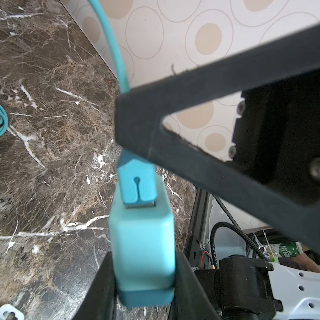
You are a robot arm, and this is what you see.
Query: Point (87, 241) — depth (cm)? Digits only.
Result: 25.2
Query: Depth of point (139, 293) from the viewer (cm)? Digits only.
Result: 7.5
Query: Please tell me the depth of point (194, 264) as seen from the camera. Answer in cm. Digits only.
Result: 40.1
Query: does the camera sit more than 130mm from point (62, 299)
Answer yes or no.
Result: Yes
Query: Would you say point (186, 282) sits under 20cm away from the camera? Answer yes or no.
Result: Yes
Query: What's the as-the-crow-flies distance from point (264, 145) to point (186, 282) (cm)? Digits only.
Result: 6.3
